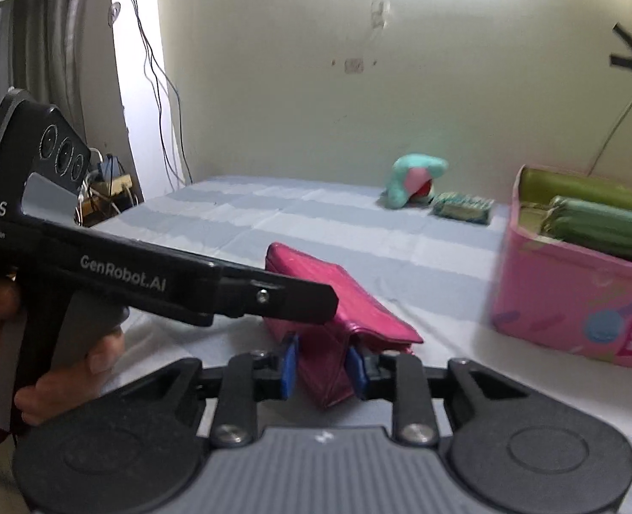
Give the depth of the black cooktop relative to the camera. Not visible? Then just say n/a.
n/a
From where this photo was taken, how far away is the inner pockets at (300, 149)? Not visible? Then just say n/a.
n/a
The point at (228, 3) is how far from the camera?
51.4 cm
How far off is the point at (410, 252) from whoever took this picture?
30.6 cm
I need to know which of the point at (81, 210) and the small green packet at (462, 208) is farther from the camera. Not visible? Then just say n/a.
The point at (81, 210)
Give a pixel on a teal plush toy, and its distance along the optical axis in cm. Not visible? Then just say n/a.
(414, 180), 40.1 cm
